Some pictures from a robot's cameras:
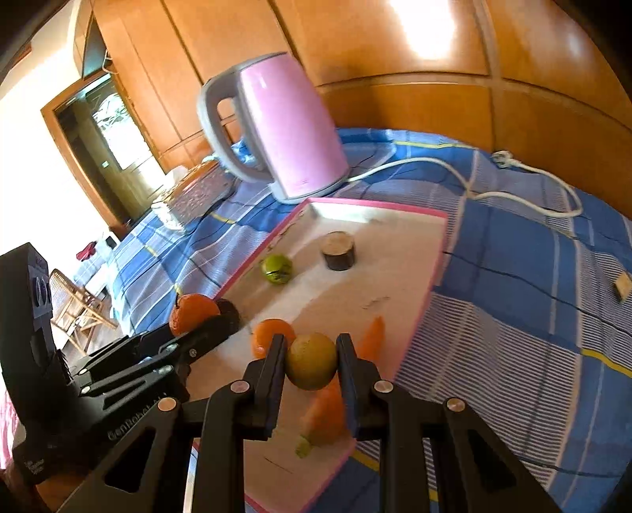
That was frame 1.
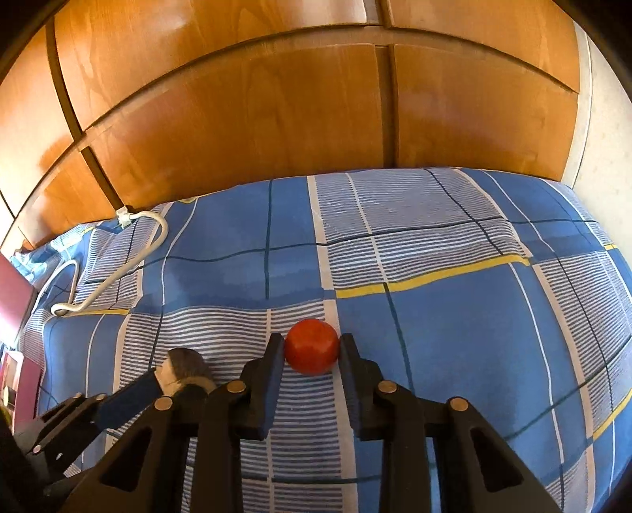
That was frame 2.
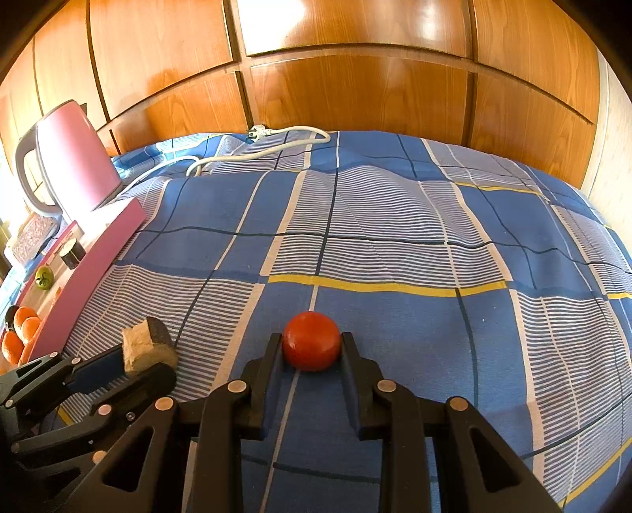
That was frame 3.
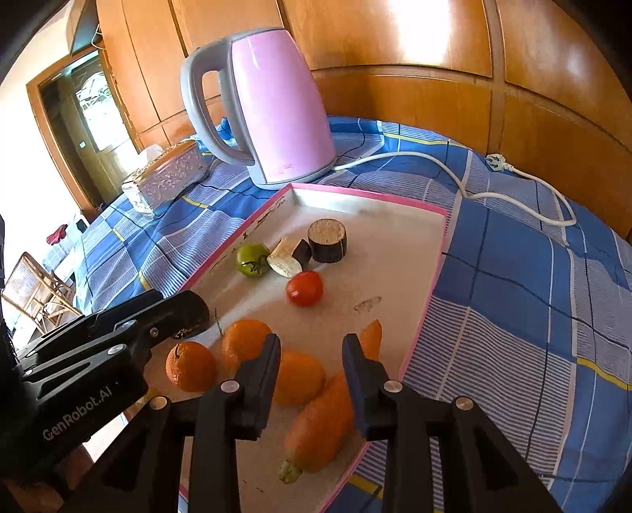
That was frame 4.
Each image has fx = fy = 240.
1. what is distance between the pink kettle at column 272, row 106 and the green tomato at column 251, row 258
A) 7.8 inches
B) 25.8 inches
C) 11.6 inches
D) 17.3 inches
A) 7.8 inches
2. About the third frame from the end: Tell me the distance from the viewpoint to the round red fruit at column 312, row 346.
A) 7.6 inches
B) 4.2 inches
B) 4.2 inches
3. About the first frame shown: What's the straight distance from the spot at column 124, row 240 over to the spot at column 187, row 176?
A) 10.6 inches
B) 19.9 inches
B) 19.9 inches
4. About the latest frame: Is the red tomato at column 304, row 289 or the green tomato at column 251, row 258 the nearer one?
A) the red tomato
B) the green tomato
A) the red tomato
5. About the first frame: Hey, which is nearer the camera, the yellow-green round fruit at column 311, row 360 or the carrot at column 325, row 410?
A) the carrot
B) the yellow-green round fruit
B) the yellow-green round fruit
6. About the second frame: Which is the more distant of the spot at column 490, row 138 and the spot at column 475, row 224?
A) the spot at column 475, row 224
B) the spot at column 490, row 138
B) the spot at column 490, row 138
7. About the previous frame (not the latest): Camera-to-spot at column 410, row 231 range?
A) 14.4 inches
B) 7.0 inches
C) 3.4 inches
B) 7.0 inches
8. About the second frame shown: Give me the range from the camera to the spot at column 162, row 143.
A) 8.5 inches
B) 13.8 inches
A) 8.5 inches
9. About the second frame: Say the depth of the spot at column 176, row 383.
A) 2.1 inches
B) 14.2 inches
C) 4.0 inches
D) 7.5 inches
C) 4.0 inches
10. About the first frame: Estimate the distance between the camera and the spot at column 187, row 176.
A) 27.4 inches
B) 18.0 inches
B) 18.0 inches
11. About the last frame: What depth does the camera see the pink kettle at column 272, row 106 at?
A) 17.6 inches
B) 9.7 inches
B) 9.7 inches
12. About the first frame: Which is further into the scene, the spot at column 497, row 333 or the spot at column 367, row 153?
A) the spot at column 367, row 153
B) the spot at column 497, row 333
A) the spot at column 367, row 153
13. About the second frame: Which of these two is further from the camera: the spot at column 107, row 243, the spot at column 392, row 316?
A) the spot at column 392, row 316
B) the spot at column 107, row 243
B) the spot at column 107, row 243
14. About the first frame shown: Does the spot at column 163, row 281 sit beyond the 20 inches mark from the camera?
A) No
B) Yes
A) No
